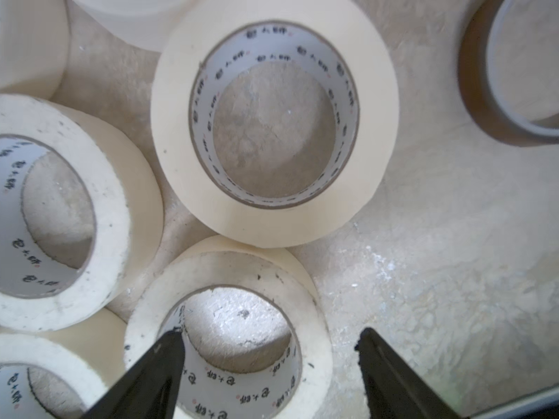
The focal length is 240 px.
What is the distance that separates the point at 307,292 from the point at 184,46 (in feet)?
0.404

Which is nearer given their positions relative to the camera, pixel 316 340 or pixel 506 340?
pixel 316 340

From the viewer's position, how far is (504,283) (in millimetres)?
162

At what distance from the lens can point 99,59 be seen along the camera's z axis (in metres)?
0.138

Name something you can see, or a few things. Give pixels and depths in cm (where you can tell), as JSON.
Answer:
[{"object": "thin brown tape ring", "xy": [471, 94]}, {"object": "white printed core", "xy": [234, 389], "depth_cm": 15.6}]

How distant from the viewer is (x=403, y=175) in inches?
5.98

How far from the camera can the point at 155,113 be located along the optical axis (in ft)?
0.359

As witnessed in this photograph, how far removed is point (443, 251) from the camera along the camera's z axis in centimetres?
15.9

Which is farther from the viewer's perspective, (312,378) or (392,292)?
(392,292)

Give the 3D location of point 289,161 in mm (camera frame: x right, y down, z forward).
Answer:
(6, -28, 149)

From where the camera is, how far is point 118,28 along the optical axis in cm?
11.2

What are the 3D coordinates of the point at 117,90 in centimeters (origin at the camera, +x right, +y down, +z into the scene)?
(-10.1, -6.9, 14.1)

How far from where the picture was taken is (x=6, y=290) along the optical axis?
12.0 cm

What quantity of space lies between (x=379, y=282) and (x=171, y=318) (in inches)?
5.12

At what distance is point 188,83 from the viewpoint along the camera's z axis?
10.8 centimetres

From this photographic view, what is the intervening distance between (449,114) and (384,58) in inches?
2.69

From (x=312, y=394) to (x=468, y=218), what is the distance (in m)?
0.137

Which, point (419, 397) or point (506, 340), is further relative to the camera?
point (506, 340)
